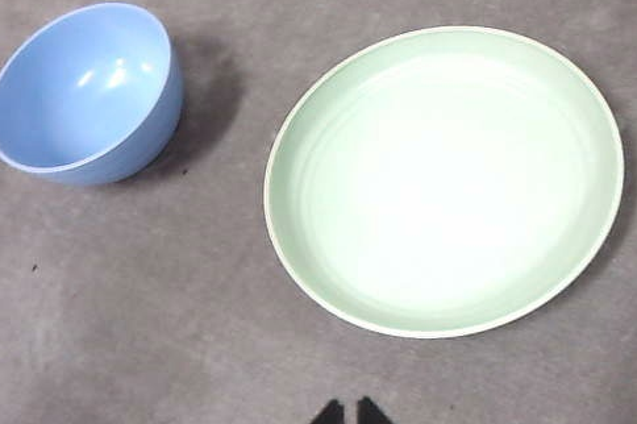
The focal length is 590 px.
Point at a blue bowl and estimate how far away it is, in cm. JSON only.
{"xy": [83, 107], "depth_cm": 43.4}
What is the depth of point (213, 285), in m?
0.370
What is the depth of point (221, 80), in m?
0.435
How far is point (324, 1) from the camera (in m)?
0.440
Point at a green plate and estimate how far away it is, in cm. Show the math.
Position in the image: (444, 185)
Edge pixels: (266, 181), (621, 181)
Span in pixels = 621 - 266 = 355 px
Physical span ≈ 19.9 cm
Depth = focal length * physical span / span in pixels = 590 * 19.9 / 355 = 33.1 cm
